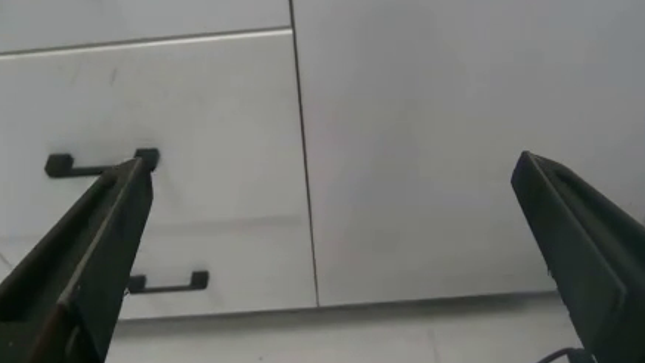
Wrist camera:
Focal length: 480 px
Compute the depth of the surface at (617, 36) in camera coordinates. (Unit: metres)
0.391 metres
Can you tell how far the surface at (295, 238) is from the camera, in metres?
0.548 metres
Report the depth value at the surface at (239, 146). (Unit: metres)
0.438 metres
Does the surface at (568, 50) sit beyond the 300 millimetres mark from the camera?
Yes
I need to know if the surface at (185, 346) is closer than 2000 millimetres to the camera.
Yes
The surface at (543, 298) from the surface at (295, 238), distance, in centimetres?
46.4 centimetres
